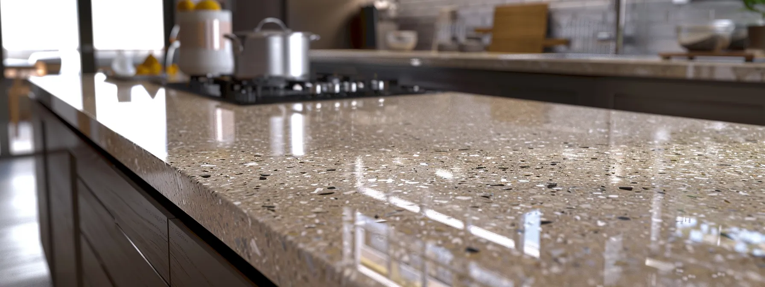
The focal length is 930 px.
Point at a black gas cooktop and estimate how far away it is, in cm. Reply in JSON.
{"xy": [292, 89], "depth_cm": 272.5}
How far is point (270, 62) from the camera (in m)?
2.950
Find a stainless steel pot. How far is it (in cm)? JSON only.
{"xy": [272, 52], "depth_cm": 295.3}
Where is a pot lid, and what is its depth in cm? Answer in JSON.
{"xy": [267, 32], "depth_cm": 292.2}
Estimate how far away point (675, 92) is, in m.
3.205
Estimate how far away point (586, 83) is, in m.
3.487
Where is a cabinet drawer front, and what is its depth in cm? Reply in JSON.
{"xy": [128, 206], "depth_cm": 203.3}
